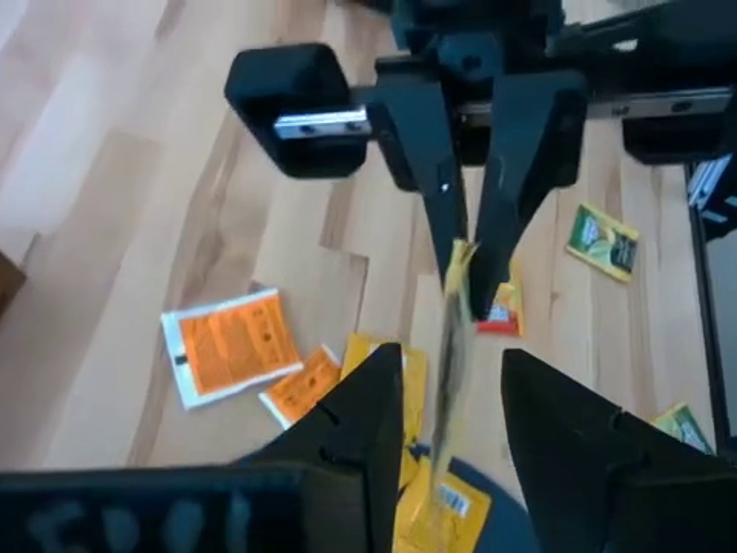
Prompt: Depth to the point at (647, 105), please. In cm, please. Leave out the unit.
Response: 16.4

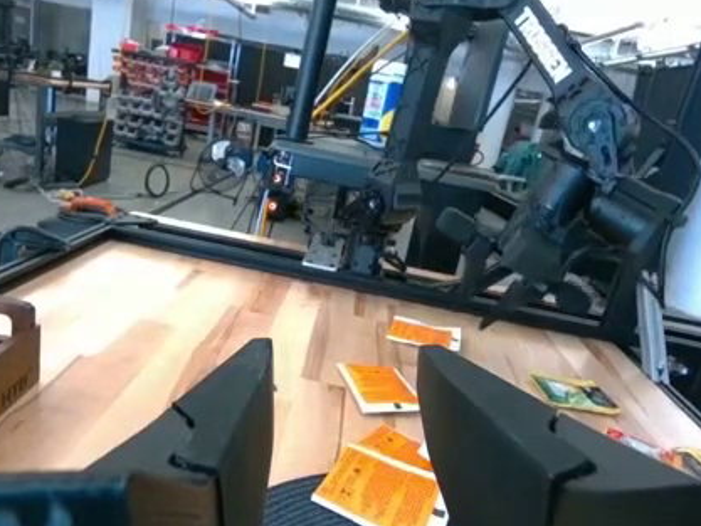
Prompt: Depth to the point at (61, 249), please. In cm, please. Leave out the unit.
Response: 52.7

